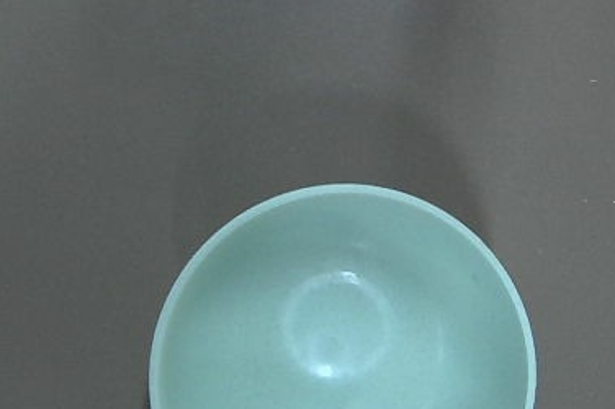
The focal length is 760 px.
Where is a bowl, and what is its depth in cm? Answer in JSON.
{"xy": [342, 362], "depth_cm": 31.4}
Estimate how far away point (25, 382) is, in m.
0.32
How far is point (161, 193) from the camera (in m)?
0.32
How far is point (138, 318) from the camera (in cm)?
31.7
